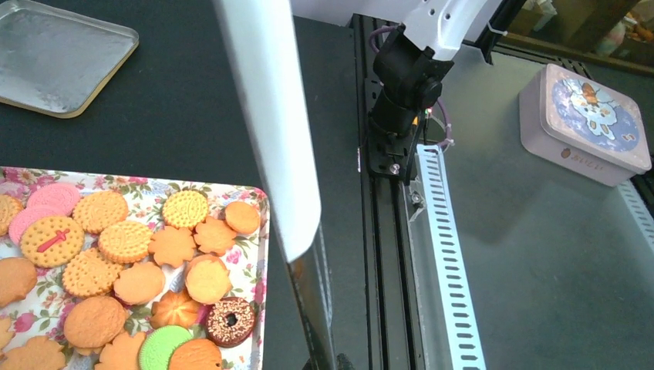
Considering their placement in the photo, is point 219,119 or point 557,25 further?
point 557,25

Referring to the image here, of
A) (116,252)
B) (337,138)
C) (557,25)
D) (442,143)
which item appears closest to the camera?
(116,252)

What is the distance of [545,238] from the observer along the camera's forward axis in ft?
1.546

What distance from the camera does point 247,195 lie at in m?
0.394

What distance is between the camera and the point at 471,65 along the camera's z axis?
0.679 meters

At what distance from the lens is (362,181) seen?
0.453m

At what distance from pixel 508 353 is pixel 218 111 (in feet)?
1.525

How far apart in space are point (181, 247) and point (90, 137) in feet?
0.626

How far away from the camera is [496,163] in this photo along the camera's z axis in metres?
0.533

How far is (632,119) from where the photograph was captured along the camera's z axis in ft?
1.906

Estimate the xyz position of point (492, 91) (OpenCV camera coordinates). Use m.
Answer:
(0.314, -0.186, 0.645)

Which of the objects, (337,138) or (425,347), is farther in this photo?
(337,138)

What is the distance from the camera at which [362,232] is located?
0.410m

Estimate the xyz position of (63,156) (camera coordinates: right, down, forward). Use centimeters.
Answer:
(-30.1, -3.5, 37.6)

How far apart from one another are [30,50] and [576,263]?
2.605ft

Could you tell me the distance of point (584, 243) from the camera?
1.586 feet

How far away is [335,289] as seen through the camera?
36.3cm

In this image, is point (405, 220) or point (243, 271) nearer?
point (243, 271)

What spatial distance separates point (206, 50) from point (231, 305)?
1.318 feet

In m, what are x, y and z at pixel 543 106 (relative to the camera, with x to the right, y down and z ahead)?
(0.355, -0.135, 0.554)

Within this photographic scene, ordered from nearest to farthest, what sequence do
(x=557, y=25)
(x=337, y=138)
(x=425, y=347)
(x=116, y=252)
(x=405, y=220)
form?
(x=116, y=252)
(x=425, y=347)
(x=405, y=220)
(x=337, y=138)
(x=557, y=25)

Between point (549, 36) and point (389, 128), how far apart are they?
306.3cm

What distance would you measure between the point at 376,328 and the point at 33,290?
324 millimetres
